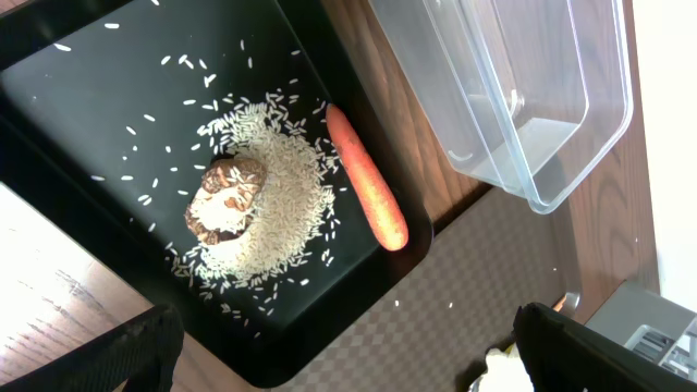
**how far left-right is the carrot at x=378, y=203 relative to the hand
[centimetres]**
Right by 2.2 centimetres.

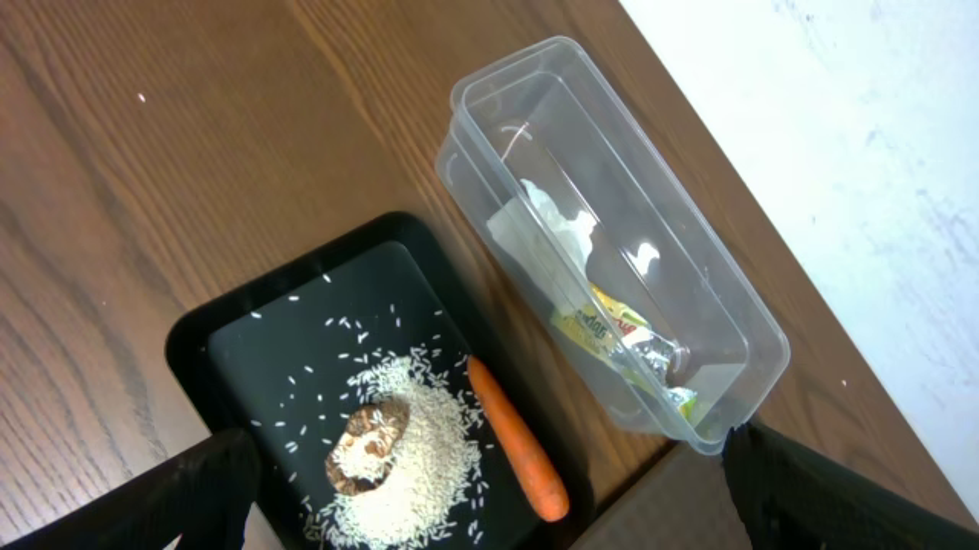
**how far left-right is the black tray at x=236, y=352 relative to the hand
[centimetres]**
Left by 17.6 centimetres.

